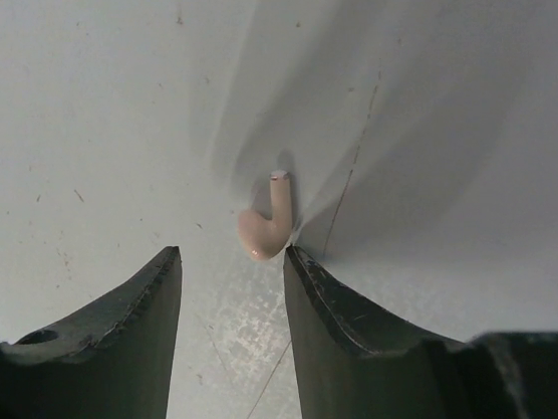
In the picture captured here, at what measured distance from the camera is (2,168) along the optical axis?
0.733ft

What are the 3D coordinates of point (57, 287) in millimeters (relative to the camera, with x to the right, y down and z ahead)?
(-136, 48, 251)

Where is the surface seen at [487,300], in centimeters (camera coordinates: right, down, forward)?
(5.7, 2.5, 12.6)

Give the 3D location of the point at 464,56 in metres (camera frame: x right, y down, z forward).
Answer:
(0.042, -0.035, 0.103)

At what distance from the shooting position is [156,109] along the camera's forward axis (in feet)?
0.501

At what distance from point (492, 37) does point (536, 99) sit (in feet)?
0.055

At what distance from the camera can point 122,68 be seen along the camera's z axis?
15.2 cm

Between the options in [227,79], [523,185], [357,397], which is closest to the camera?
[357,397]

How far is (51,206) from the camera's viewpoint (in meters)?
0.216

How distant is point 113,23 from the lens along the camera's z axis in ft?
0.476

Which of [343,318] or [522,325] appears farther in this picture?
[522,325]

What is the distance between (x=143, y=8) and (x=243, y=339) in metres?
0.134

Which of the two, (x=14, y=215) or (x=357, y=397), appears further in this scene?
(x=14, y=215)

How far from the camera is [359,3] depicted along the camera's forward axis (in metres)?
0.108

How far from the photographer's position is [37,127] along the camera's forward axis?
7.54 inches

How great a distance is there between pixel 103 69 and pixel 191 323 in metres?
0.117

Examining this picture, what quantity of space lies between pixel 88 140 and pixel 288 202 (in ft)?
0.316

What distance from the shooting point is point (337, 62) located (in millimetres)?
116

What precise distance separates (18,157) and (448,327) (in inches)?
8.29

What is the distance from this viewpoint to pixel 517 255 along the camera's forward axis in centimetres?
11.7

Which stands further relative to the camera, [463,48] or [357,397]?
[463,48]

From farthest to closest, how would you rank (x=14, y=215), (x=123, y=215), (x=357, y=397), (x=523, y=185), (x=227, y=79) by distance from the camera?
1. (x=14, y=215)
2. (x=123, y=215)
3. (x=227, y=79)
4. (x=523, y=185)
5. (x=357, y=397)

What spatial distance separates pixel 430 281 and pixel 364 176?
0.037 meters
